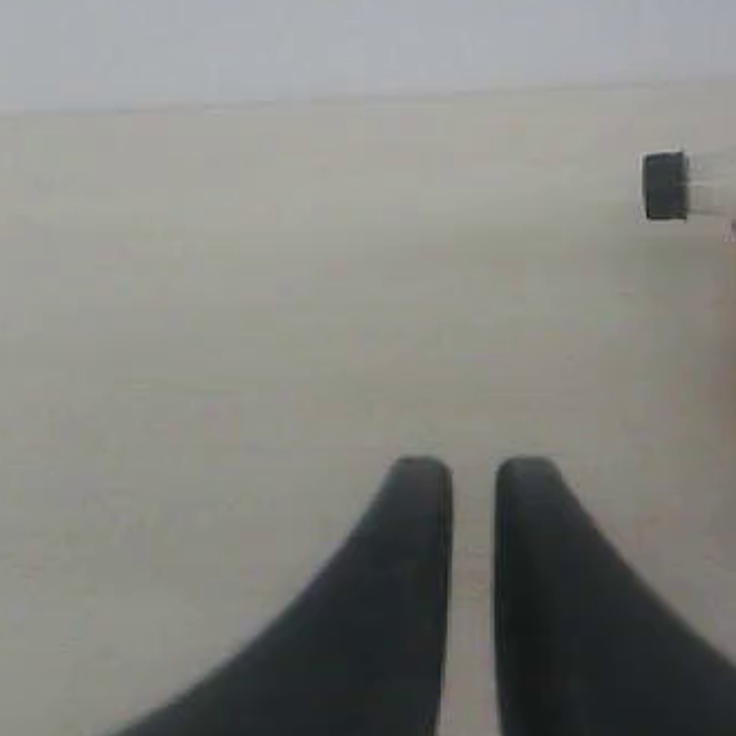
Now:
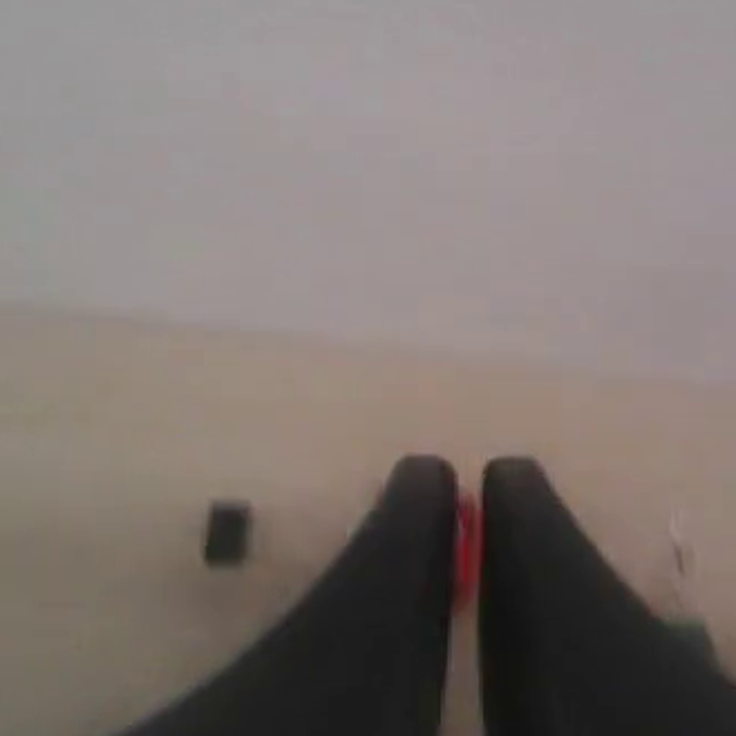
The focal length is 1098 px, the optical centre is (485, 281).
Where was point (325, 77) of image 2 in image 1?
out of view
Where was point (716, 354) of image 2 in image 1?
out of view
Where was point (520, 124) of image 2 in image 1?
out of view
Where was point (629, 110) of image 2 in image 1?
out of view
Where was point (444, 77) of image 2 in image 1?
out of view
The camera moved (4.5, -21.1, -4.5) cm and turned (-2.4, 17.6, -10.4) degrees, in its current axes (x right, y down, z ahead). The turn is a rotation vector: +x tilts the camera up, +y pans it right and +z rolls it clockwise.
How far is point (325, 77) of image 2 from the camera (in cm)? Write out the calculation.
In image 1: out of view, so can't triangulate
Depth by eye ~ 59.0 cm
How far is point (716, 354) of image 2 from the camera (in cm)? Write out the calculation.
In image 1: out of view, so can't triangulate
Depth by eye ~ 73.1 cm
